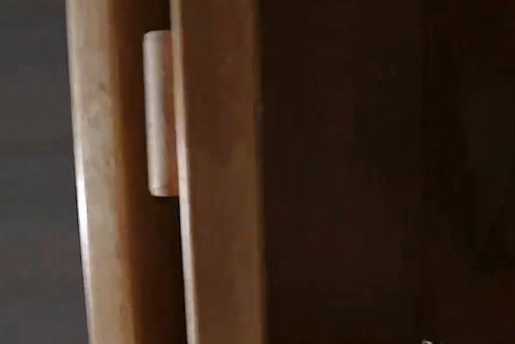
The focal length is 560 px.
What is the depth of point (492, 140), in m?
0.26
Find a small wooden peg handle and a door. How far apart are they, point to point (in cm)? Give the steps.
Small wooden peg handle: at (158, 113), depth ≈ 13.8 cm
Door: at (212, 202), depth ≈ 13.1 cm
Offset in the image plane ≈ 2.6 cm
Depth offset = 13.8 − 13.1 = 0.7 cm
Straight-line distance = √(offset in the image plane² + depth offset²) = √(2.6² + 0.7²) = 2.7 cm
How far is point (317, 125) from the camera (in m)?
0.44
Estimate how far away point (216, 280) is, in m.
0.13
